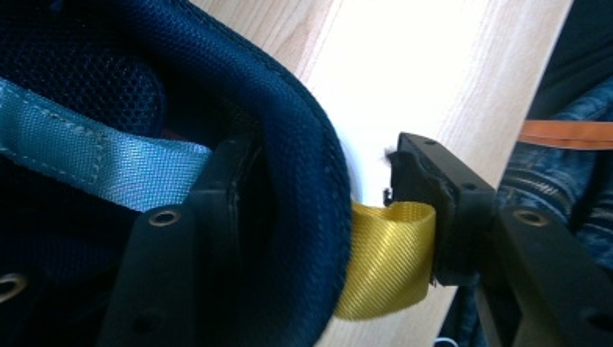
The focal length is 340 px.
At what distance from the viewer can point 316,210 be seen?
0.077m

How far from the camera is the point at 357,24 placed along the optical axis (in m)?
0.154

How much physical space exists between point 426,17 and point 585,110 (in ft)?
0.500

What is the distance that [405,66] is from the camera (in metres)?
0.160

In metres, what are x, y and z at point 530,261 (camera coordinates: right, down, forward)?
(0.040, 0.016, 0.061)

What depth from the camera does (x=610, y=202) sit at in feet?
0.655

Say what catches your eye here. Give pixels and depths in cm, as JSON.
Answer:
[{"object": "navy collar", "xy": [89, 75], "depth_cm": 11.1}]

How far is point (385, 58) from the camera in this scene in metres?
0.158

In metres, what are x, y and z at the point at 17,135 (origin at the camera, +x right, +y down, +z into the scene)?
(-0.091, -0.012, 0.105)

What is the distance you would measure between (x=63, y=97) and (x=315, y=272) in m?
0.100

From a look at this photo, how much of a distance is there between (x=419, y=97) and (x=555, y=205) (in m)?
0.120

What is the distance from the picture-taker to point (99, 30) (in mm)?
120

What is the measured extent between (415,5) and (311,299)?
0.479 ft

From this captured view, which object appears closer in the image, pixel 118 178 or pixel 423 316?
pixel 118 178

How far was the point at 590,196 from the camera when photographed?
0.679 ft

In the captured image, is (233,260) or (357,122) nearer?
(233,260)

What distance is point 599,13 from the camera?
244 mm

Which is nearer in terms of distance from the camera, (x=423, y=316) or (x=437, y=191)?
(x=437, y=191)
